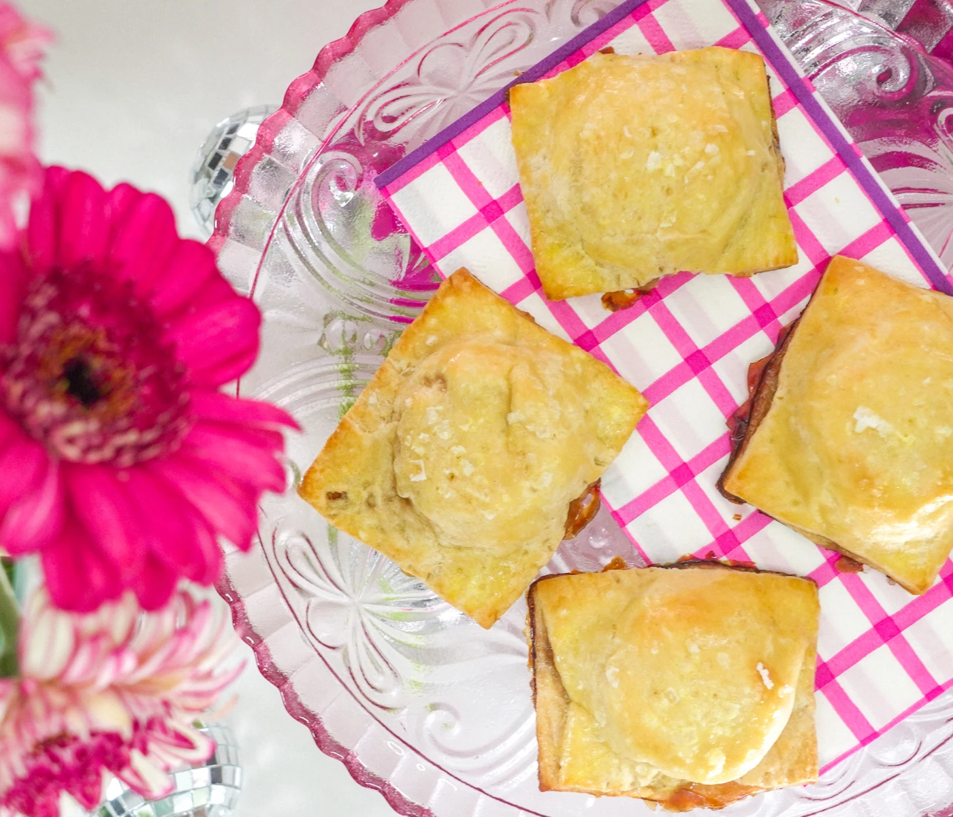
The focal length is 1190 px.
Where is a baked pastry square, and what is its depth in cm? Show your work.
Position in the image: (473, 447)
Edge pixels: (390, 556), (555, 338)
Apparent span = sqrt((555 - 390)**2 + (556 - 338)**2) = 273 px
Actual span ~ 8.6 cm
Depth = focal length * actual span / apparent span = 1190 * 8.6 / 273 = 37.5 cm
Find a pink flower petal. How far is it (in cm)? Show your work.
Position in the image: (168, 528)
Edge pixels: (143, 468), (188, 578)
Apparent span = sqrt((188 - 143)**2 + (578 - 468)**2) = 119 px
Actual span ~ 2.6 cm
Depth = focal length * actual span / apparent span = 1190 * 2.6 / 119 = 26.0 cm
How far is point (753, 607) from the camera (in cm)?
37.2
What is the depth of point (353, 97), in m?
0.39
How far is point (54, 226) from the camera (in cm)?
26.1
